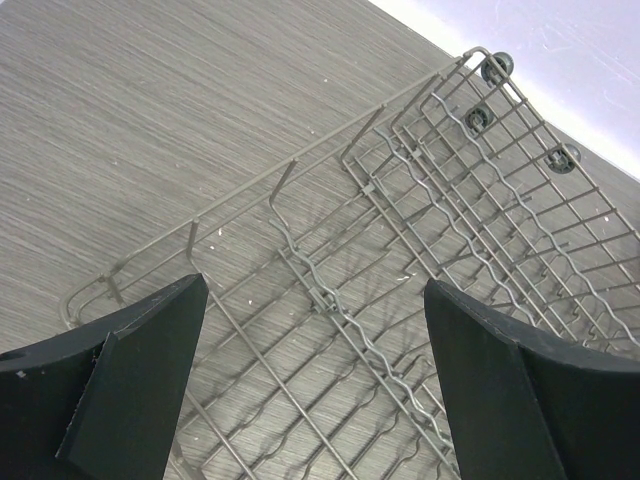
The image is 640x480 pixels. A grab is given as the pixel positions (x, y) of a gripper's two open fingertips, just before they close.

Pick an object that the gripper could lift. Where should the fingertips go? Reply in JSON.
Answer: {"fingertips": [[124, 242], [143, 273]]}

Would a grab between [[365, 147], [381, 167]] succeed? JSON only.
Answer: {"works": false, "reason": "blocked"}

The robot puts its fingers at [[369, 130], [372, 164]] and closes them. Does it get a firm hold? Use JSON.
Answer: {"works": false, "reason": "finger_hits_object"}

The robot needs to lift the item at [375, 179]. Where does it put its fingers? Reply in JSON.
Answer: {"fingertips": [[372, 193], [396, 166]]}

